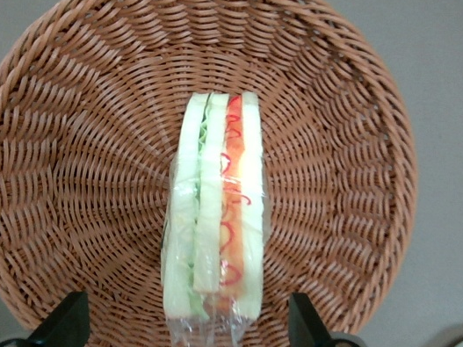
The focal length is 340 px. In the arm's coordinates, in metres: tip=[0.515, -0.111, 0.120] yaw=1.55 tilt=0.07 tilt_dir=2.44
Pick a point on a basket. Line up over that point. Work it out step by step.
Basket: pixel (56, 149)
Going straight down, the gripper lands at: (191, 299)
Offset right in the image ≈ -0.102 m
Offset up in the image ≈ 0.073 m
Image right, in the arm's axes = (cos(yaw), sin(yaw)) = (cos(1.55), sin(1.55)) = (0.021, 1.000)
Image up, in the arm's axes = (-sin(yaw), cos(yaw)) = (-1.000, 0.021)
Move = offset right · image right + offset up · image up = -0.102 · (0.021, 1.000) + 0.073 · (-1.000, 0.021) = (-0.075, -0.100) m
New position = tip + move = (0.515, -0.111) + (-0.075, -0.100) = (0.440, -0.211) m
Distance to move = √((-0.075)² + (-0.100)²) = 0.125 m
Lined up before moving (within 0.02 m)? 0.125 ≥ 0.02, so no
